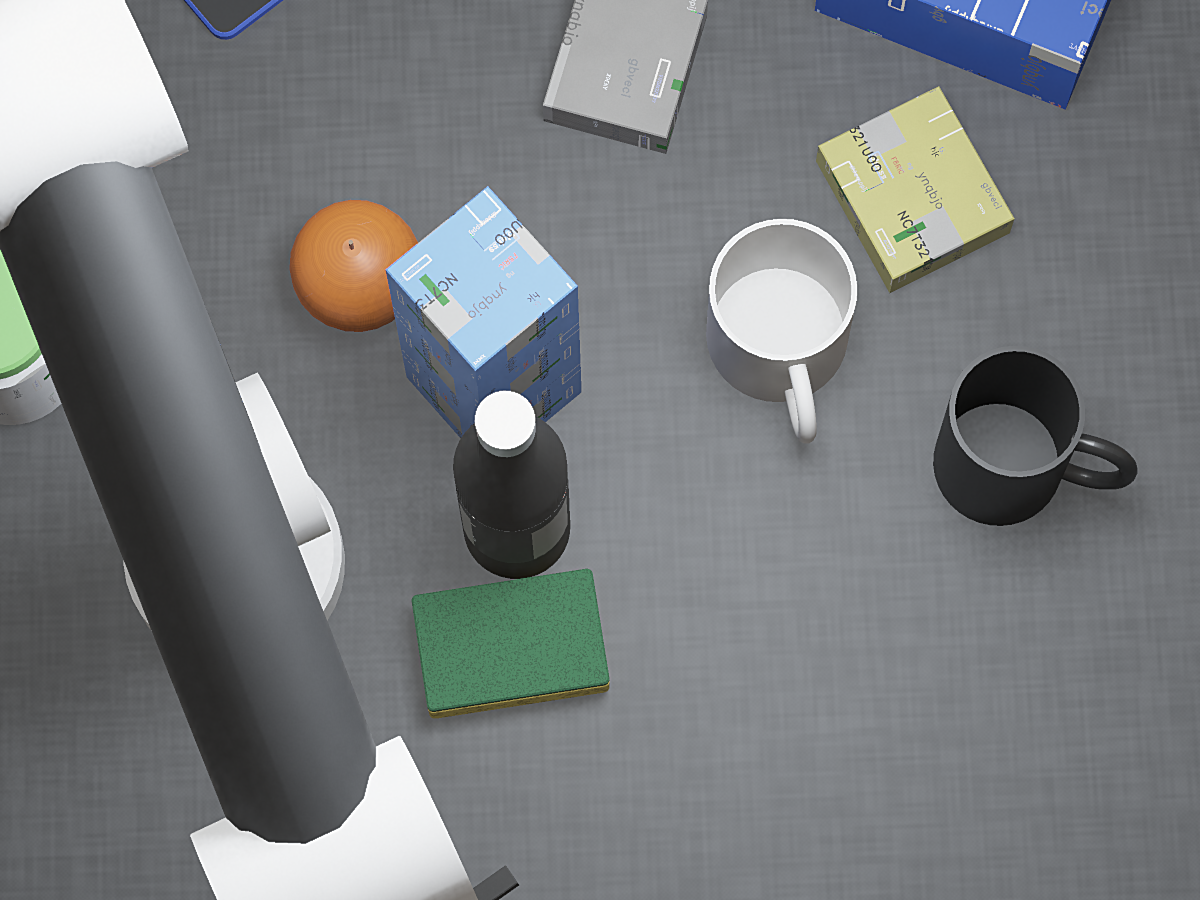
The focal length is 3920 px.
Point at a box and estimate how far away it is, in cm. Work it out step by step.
Pixel: (914, 189)
Opposite edges: (875, 118), (954, 260)
Size in the image = √((954 - 875)² + (260 - 118)²) = 162 px
Actual size ≈ 9.2 cm
Distance from the camera = focal length × actual size / size in the image = 3920 × 9.2 / 162 = 222.6 cm
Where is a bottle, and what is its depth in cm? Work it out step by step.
Pixel: (512, 488)
Opposite edges: (457, 492), (567, 477)
Size in the image = √((567 - 457)² + (492 - 477)²) = 111 px
Actual size ≈ 5.8 cm
Distance from the camera = focal length × actual size / size in the image = 3920 × 5.8 / 111 = 204.8 cm
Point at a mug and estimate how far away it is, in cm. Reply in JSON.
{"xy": [781, 314], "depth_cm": 221.8}
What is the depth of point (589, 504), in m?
2.19
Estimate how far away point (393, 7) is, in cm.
227.0
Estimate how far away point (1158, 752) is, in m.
2.16
